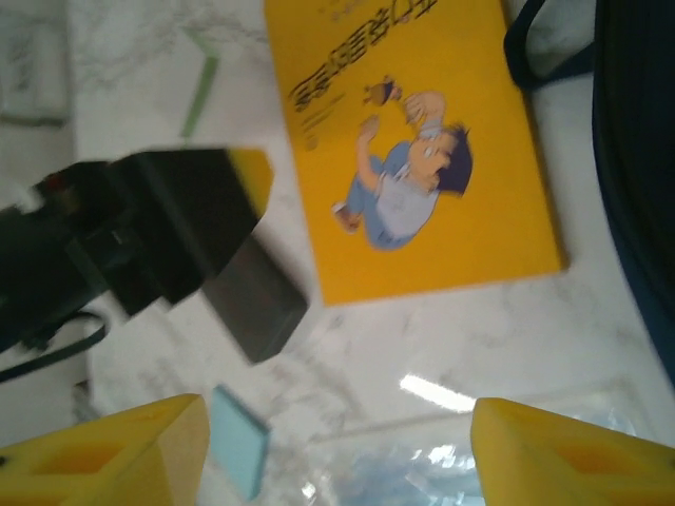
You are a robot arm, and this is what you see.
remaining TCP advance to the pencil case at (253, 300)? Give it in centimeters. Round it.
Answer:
Approx. 19 centimeters
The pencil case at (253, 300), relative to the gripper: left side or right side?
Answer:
Left
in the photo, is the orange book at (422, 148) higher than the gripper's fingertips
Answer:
Yes
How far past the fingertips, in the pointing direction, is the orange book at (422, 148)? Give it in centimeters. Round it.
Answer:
Approx. 15 centimeters
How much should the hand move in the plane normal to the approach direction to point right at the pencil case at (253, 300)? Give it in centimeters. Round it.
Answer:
7 centimeters left; 9 centimeters down
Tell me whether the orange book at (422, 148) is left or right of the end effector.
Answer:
Right
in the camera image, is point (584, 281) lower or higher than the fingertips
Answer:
Higher
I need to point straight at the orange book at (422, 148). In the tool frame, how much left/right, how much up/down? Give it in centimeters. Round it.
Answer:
4 centimeters right; 3 centimeters up
